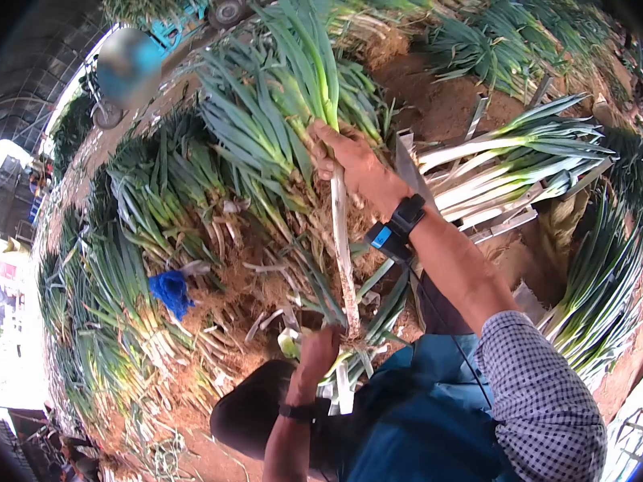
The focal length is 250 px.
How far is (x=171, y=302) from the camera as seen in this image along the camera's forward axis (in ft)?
2.141

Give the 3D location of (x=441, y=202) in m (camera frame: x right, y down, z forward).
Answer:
(0.347, -0.113, 0.652)

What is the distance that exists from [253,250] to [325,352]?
0.462 m

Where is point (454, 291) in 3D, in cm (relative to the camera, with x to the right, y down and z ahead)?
(18.0, 6.8, 29.6)

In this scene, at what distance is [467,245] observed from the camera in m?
0.293

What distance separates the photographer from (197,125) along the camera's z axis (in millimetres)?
907

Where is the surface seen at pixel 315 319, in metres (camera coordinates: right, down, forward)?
(-0.022, 0.267, 0.816)

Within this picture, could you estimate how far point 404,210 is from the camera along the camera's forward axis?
329 millimetres

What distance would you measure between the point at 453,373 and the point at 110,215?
132.5cm

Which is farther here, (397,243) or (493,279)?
(397,243)

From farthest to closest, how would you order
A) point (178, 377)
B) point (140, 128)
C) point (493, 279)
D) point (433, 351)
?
point (140, 128) > point (178, 377) > point (433, 351) > point (493, 279)

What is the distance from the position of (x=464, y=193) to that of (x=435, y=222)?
0.430 metres

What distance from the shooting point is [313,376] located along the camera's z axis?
1.343ft

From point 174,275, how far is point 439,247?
0.741 m

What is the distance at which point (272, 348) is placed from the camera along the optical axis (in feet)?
2.610

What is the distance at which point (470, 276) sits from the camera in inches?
11.09

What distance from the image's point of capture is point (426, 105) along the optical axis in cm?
98.3

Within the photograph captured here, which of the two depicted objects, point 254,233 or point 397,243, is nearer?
point 397,243

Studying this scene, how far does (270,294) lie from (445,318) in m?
0.562

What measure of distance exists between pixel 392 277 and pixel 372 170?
55.1 cm

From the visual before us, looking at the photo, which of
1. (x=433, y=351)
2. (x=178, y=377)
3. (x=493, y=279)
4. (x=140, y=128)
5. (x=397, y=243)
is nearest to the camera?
(x=493, y=279)

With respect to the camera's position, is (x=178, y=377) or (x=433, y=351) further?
(x=178, y=377)

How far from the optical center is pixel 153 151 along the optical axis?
880mm
